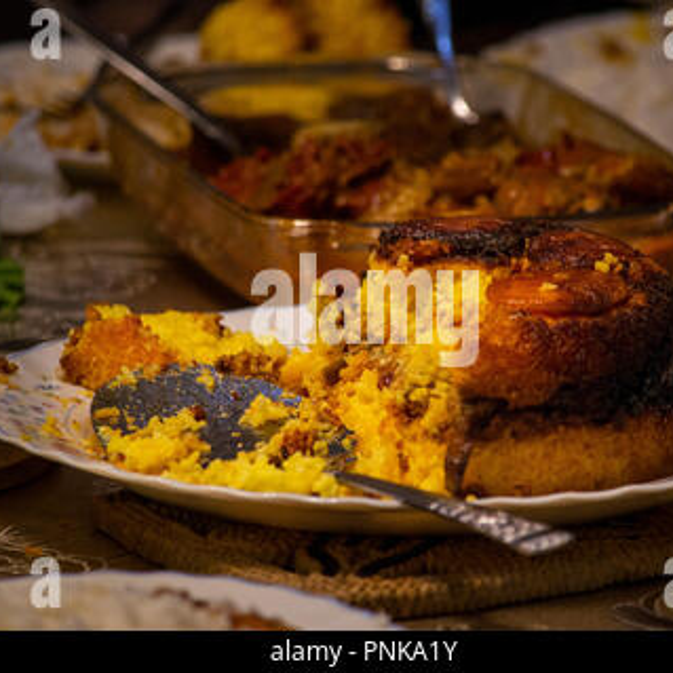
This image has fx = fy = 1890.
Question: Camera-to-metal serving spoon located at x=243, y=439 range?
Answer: 60.1 cm

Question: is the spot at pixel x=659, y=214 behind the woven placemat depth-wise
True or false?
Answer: True

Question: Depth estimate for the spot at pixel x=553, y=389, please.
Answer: 58.1 cm

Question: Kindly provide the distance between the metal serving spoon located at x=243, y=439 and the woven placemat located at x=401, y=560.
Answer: 6.8 cm

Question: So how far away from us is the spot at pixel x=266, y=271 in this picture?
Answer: 77.6 cm

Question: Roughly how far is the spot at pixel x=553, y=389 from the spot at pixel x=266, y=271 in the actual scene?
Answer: 22.2 cm

